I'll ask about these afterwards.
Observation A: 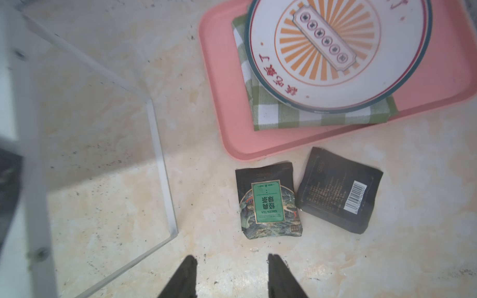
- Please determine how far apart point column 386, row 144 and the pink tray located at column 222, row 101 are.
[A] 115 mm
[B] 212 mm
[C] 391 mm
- B
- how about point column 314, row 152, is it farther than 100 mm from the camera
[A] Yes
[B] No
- A
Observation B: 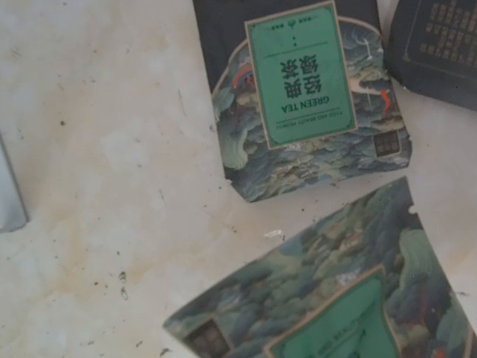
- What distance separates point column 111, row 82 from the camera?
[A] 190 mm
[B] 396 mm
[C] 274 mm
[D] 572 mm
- A
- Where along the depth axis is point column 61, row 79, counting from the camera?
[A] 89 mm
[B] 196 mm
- B
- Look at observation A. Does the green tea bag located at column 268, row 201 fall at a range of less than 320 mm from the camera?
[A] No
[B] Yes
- B
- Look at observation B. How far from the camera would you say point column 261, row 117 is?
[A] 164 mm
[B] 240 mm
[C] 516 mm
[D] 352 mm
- A
